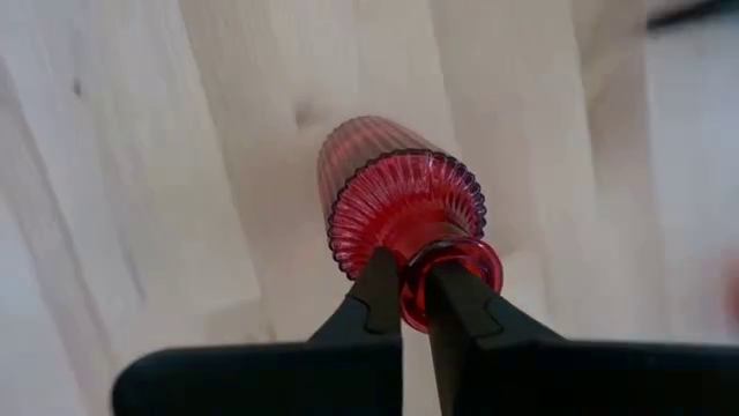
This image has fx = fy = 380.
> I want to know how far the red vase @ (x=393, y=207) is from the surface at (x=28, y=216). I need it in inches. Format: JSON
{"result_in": 8.6}
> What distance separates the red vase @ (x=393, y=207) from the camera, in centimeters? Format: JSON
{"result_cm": 11.8}
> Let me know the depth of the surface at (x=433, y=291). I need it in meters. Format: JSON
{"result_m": 0.082}
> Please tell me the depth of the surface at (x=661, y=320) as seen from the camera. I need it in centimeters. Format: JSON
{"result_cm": 28.0}
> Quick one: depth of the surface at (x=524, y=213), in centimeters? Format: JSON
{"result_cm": 25.3}
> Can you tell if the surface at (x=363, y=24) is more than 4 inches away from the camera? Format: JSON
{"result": true}
